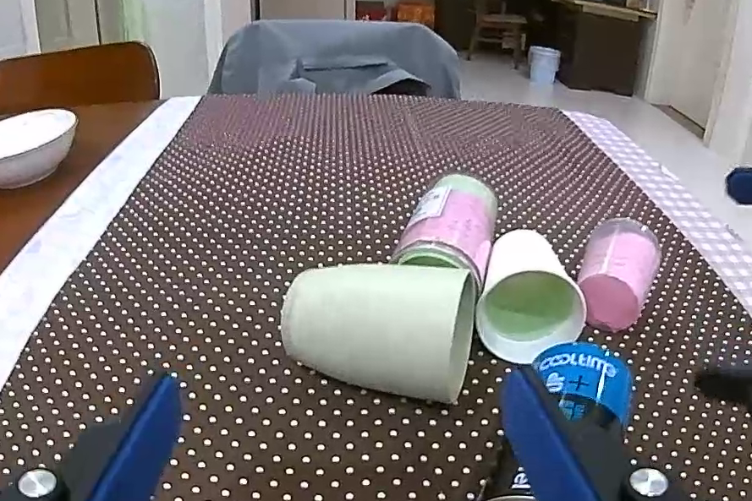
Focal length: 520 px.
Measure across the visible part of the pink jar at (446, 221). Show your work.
Real size ≈ 6.7 cm
Endpoints: (411, 213), (494, 234)
Size in the image = √((494 - 411)² + (234 - 213)²) = 86 px
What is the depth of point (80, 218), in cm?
48.8
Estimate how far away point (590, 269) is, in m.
0.350
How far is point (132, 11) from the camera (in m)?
2.067
